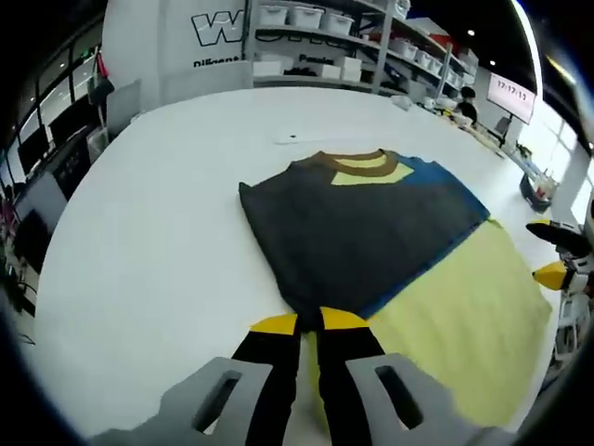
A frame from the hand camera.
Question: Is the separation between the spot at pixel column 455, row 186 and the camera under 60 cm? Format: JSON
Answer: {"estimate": true}

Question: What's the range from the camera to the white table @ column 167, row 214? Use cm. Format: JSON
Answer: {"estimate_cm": 18}

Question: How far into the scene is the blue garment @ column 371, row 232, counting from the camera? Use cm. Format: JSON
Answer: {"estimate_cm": 17}

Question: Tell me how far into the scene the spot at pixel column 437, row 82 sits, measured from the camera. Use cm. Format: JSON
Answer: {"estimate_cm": 229}

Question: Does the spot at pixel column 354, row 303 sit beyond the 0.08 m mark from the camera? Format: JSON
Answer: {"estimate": true}

